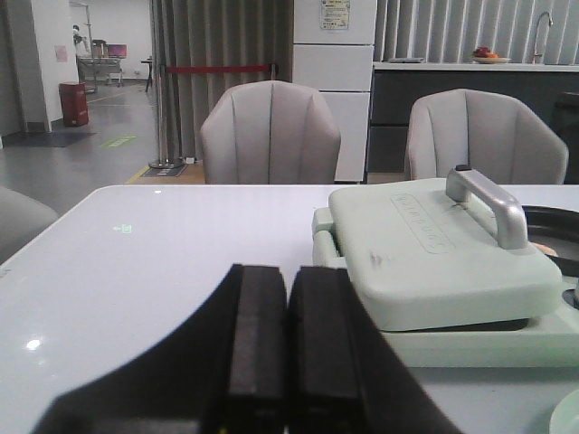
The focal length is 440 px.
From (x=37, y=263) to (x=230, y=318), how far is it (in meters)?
0.603

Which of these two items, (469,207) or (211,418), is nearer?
(211,418)

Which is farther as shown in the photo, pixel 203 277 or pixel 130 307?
pixel 203 277

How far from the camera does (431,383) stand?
0.384m

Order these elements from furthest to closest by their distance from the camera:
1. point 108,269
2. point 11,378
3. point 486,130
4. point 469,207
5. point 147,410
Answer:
point 486,130
point 108,269
point 469,207
point 11,378
point 147,410

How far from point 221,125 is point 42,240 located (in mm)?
982

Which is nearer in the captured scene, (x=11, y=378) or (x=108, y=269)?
(x=11, y=378)

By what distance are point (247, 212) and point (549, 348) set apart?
20.51 inches

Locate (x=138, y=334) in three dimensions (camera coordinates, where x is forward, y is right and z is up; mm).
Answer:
(450, -152, -138)

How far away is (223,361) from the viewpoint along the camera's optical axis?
0.246 feet

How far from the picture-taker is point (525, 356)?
366 millimetres

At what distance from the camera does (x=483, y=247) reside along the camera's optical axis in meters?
0.396

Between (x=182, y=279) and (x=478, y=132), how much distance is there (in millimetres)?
1201

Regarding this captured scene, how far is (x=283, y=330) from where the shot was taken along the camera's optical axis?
0.293 ft

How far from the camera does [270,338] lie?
86mm

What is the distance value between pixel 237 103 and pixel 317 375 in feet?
5.294

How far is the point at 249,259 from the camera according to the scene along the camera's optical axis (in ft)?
2.006

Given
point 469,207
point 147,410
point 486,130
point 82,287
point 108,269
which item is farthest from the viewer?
point 486,130

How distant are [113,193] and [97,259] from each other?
0.978 feet

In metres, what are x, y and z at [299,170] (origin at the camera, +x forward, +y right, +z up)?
(1.670, 0.037, 0.100)

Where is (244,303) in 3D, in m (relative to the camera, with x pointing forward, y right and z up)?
(0.097, -0.010, -0.023)

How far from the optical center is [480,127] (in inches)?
56.85

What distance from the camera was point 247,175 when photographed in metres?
1.696
